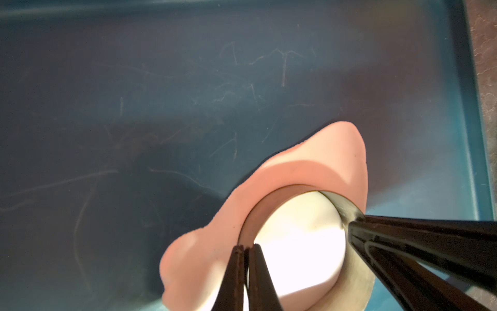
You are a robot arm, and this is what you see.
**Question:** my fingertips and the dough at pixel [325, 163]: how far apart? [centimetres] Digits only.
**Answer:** 7.5

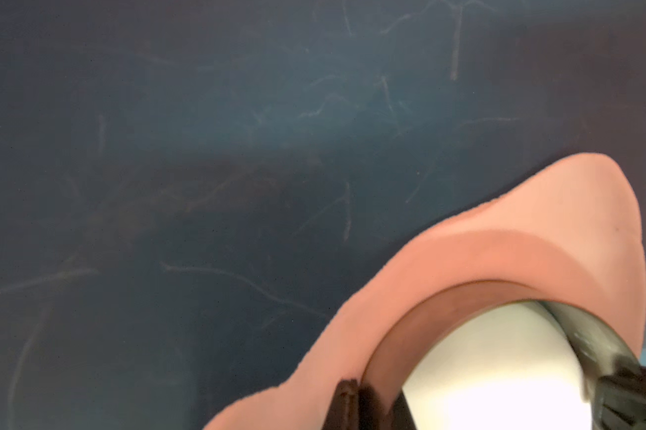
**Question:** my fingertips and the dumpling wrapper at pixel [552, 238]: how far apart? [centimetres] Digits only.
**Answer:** 7.3

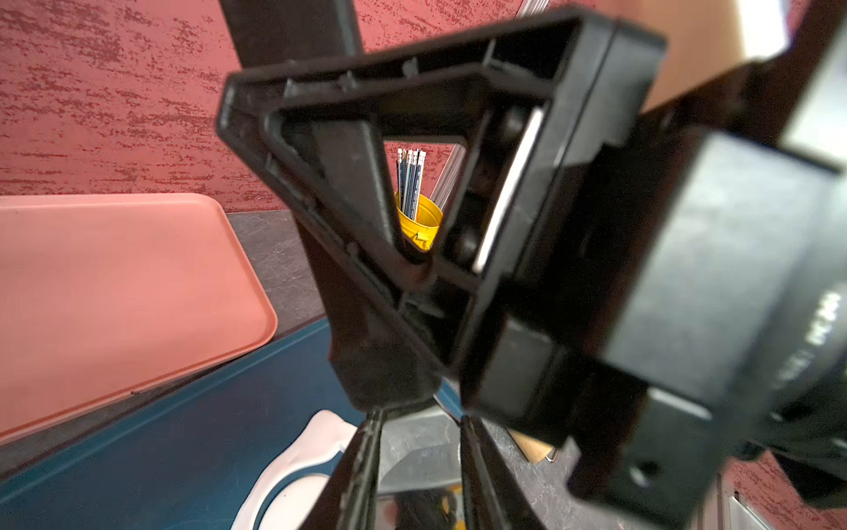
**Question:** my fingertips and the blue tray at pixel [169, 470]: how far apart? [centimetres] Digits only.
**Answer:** 26.8

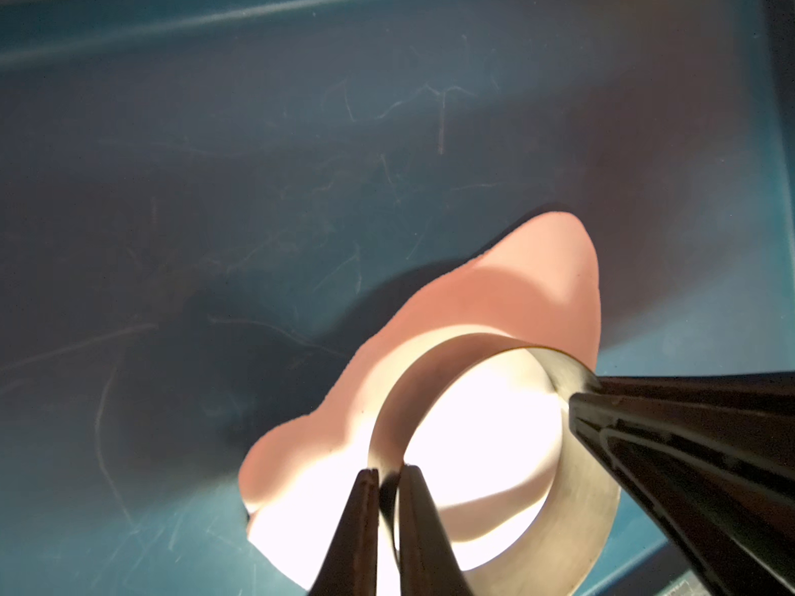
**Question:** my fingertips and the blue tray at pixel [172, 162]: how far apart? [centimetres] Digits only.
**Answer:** 10.9

